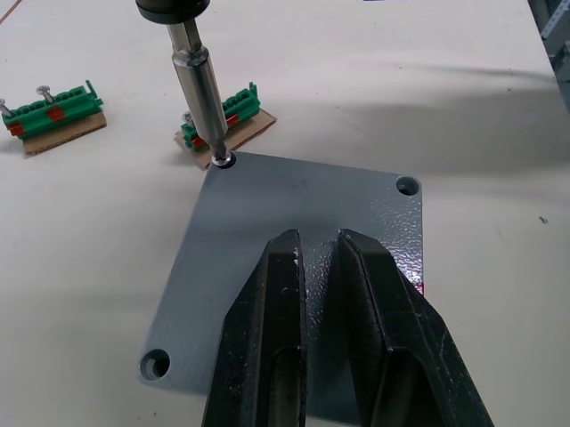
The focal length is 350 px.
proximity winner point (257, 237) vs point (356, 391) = point (356, 391)
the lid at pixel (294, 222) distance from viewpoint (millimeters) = 105
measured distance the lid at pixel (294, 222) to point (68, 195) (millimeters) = 135
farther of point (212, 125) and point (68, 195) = point (68, 195)
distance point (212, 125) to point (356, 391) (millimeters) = 77
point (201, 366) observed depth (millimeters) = 85
